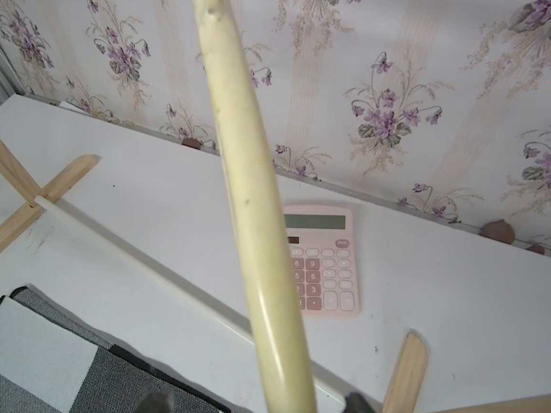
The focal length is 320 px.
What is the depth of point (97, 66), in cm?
59.9
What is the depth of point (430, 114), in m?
0.43
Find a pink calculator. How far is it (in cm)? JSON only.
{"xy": [319, 226], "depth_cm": 46.9}
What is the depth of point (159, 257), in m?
0.49
